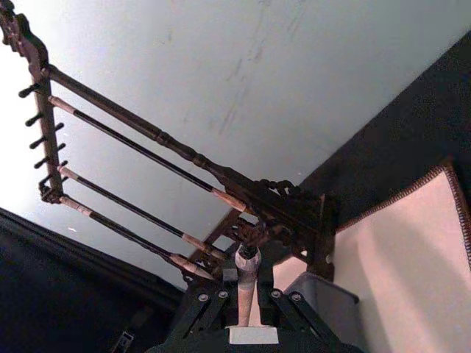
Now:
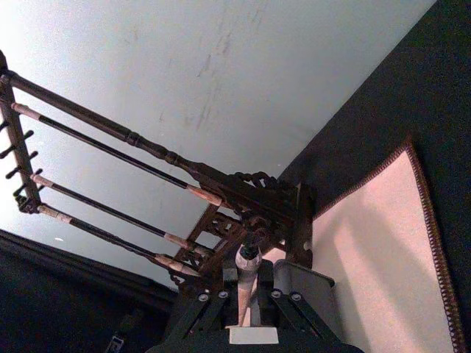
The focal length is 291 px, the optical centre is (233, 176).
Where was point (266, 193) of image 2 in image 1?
[290, 202]
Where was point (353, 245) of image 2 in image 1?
[381, 263]
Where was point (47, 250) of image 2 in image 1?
[62, 240]
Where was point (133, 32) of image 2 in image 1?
[168, 33]
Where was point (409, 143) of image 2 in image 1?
[449, 163]
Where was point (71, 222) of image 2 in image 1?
[90, 215]
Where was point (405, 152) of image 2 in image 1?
[443, 173]
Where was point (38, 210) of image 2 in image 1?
[60, 201]
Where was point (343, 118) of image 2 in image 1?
[372, 132]
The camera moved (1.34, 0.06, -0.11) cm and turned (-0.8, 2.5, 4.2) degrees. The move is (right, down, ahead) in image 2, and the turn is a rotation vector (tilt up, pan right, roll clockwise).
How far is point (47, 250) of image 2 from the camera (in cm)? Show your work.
In image 1: (62, 240)
Lens distortion: small
Without the rotation = (62, 240) rotated by (0.8, -2.5, -4.2) degrees = (50, 251)
Shift in x = 50 - 47 = 3 px, too small to triangulate
Depth ≈ 104.6 cm
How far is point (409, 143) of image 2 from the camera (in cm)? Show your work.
In image 1: (449, 163)
Lens distortion: small
Without the rotation = (449, 163) rotated by (0.8, -2.5, -4.2) degrees = (429, 145)
Shift in x = 429 - 409 = 20 px
Pixels from centre = 429 - 233 = 196 px
Depth = (focal length · move right - pixels from centre · move ahead) / shift = (291 · 1.34 - 196 · (-0.11)) / 20 = (389.94 - (-21.56)) / 20 = 411.5 / 20 = 20.6 cm
